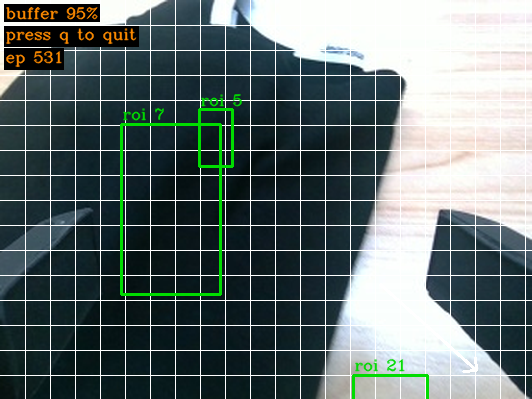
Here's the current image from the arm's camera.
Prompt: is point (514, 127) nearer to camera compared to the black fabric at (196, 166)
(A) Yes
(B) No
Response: (B)

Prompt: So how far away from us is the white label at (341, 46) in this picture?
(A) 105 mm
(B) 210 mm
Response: (B)

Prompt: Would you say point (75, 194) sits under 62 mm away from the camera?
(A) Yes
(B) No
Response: (B)

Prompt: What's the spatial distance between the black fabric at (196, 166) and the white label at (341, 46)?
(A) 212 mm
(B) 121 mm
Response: (B)

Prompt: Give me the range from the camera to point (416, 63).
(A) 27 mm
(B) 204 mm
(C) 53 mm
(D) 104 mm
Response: (B)

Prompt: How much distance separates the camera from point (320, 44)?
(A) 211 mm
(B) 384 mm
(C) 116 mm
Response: (A)

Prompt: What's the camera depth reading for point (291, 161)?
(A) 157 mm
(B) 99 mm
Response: (A)

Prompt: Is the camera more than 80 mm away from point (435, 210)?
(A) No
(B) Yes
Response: (B)

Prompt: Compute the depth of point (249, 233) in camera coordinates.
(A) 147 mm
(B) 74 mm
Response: (A)

